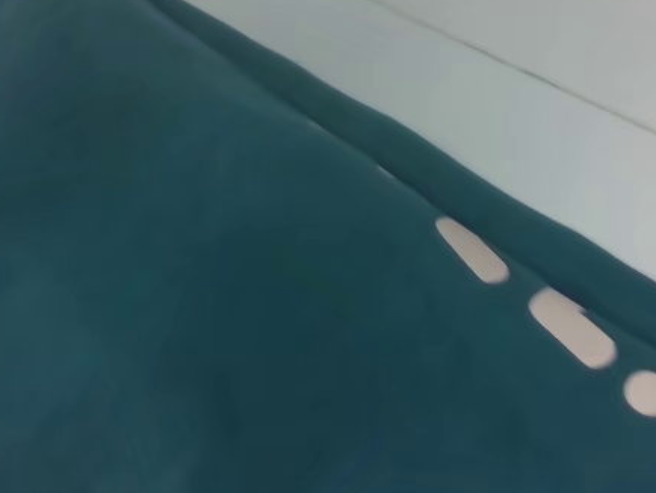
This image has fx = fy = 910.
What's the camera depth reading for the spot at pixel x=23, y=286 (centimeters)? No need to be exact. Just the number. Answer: 34
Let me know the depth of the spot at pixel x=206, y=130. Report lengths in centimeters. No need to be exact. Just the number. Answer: 38
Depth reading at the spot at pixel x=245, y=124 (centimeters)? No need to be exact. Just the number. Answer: 38
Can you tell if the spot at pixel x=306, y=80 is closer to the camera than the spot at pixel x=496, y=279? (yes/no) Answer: No.
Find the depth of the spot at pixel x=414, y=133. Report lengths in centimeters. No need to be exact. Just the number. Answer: 38
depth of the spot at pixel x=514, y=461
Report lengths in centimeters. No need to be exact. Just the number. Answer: 29
